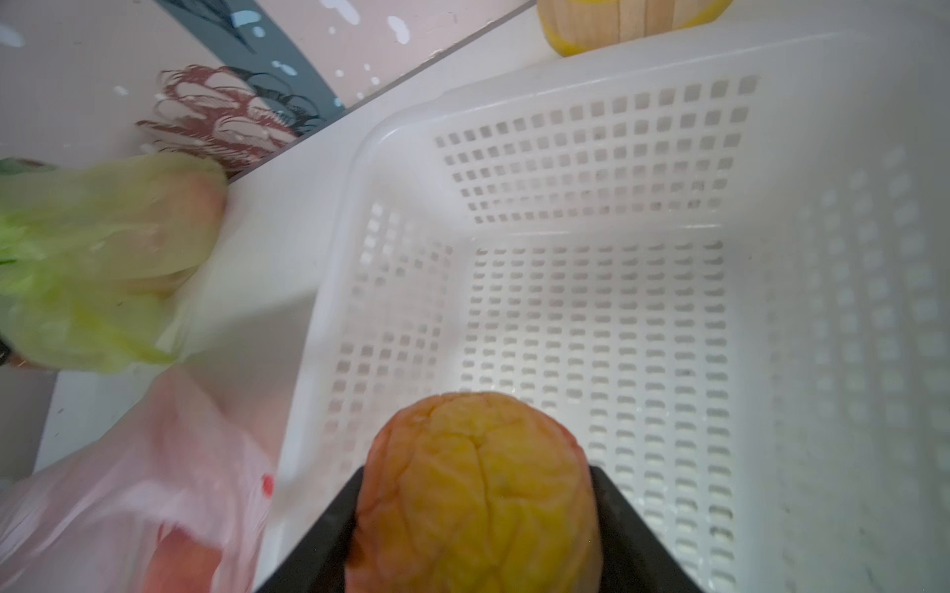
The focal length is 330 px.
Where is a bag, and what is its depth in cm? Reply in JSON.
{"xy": [107, 231], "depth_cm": 30.5}
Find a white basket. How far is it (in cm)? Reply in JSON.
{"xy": [641, 237], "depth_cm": 23.0}
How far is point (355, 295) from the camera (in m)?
0.21
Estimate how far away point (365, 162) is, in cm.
21.4
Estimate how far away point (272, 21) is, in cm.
35.8
